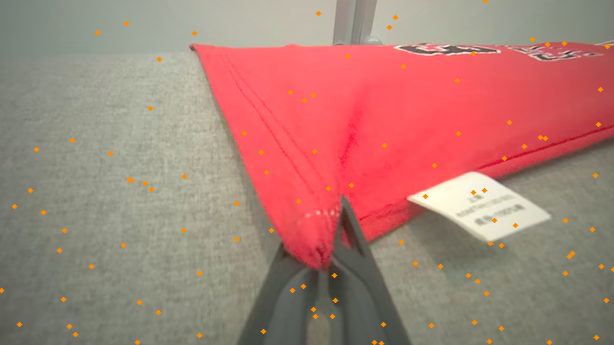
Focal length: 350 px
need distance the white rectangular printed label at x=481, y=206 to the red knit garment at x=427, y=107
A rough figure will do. 7 centimetres
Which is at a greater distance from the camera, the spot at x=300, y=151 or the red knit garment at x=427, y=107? the red knit garment at x=427, y=107
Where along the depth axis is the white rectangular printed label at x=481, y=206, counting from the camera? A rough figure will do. 10 centimetres
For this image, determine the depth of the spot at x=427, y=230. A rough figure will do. 11 centimetres
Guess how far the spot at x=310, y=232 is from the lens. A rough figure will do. 9 centimetres
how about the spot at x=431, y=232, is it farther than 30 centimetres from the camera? no
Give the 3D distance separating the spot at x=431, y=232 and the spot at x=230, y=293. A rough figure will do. 7 centimetres
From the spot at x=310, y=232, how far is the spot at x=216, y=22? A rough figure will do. 49 centimetres
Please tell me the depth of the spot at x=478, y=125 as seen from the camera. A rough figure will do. 15 centimetres
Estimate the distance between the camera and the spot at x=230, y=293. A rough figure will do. 9 centimetres
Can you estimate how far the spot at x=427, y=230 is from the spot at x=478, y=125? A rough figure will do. 6 centimetres
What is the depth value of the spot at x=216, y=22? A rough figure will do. 50 centimetres
